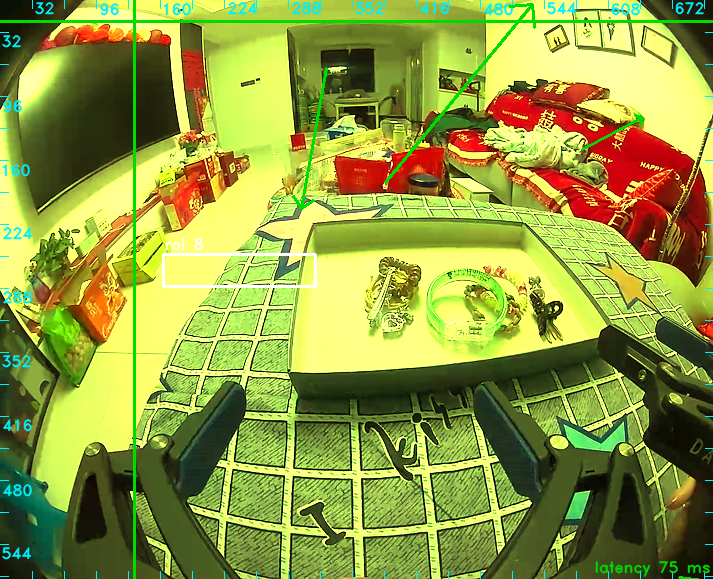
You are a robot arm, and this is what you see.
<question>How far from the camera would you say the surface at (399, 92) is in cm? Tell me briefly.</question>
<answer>Close to 429.2 centimeters.</answer>
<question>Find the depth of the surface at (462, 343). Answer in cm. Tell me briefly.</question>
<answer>21.7 centimeters, roughly.</answer>
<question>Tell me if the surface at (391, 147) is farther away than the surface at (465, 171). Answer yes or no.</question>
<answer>no</answer>
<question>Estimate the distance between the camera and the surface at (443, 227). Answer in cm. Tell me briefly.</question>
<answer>Somewhere near 32.3 centimeters.</answer>
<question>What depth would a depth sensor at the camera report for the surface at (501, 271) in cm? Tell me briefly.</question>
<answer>Looks like 27.7 centimeters.</answer>
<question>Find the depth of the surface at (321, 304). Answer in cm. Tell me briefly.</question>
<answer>About 25.9 centimeters.</answer>
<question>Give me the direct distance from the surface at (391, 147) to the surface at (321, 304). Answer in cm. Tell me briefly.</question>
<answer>About 100.6 centimeters apart.</answer>
